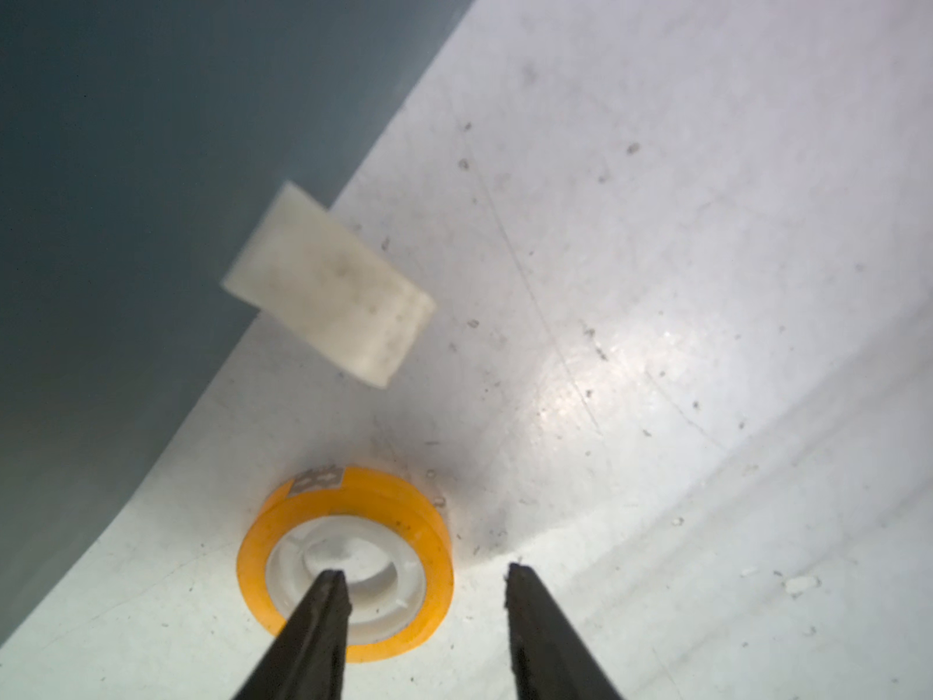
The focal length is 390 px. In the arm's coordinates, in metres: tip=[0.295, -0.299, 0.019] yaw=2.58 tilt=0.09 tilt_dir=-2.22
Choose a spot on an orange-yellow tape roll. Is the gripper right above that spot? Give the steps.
Orange-yellow tape roll: pixel (358, 492)
Spot straight below the gripper: (411, 573)
Offset right in the image: about -0.011 m
Offset up in the image: about 0.025 m
Image right, in the arm's axes = (cos(yaw), sin(yaw)) = (cos(2.58), sin(2.58)) = (-0.846, 0.533)
Image up, in the arm's axes = (-sin(yaw), cos(yaw)) = (-0.533, -0.846)
Move = offset right * image right + offset up * image up = -0.011 * (-0.846, 0.533) + 0.025 * (-0.533, -0.846) = (-0.004, -0.027) m
Goal = tip + move = (0.295, -0.299) + (-0.004, -0.027) = (0.291, -0.326) m
Distance to move = sqrt((-0.004)^2 + (-0.027)^2) = 0.027 m
Lined up (within 0.02 m)? 0.027 >= 0.02, so no
